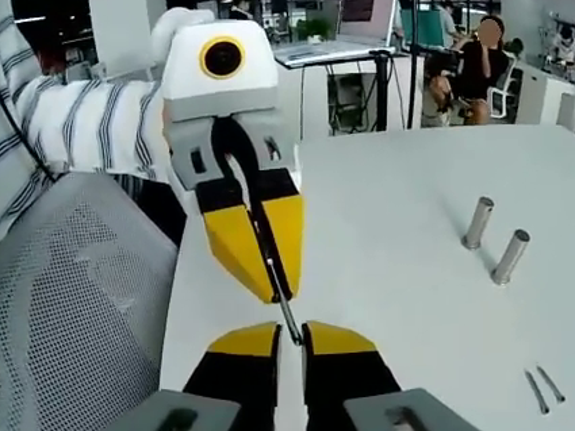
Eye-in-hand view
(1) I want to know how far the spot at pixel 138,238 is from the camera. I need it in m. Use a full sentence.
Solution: The range from the camera to the spot at pixel 138,238 is 0.30m.
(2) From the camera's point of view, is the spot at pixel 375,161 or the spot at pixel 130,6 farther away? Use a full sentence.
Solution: Of the spot at pixel 130,6 and the spot at pixel 375,161, the camera is farther from the spot at pixel 130,6.
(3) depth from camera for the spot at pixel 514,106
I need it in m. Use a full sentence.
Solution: From the viewpoint of this photo, the spot at pixel 514,106 is 2.39m away.
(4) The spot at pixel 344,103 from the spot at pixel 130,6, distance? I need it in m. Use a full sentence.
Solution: Taking depth into account, the spot at pixel 344,103 and the spot at pixel 130,6 are 3.44m apart.
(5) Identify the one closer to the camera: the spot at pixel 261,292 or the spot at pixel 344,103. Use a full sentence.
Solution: Out of the spot at pixel 261,292 and the spot at pixel 344,103, closest to the camera is the spot at pixel 261,292.
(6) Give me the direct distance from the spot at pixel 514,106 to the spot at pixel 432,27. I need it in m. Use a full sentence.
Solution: The spot at pixel 514,106 and the spot at pixel 432,27 sit about 2.07m from each other.
